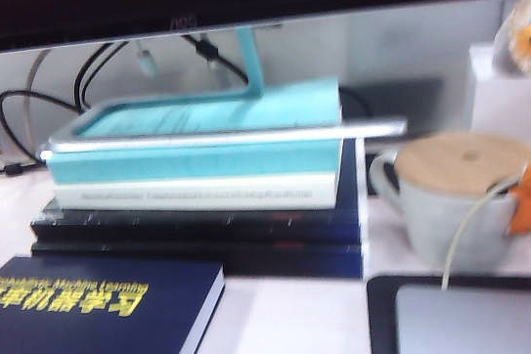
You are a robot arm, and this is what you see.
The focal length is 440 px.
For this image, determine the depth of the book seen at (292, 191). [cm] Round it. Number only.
36

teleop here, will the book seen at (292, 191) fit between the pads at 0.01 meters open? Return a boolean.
false

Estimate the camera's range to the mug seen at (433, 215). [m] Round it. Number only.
0.32

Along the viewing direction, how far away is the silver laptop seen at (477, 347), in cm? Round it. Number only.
25

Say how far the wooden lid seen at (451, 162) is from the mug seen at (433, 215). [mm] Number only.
43

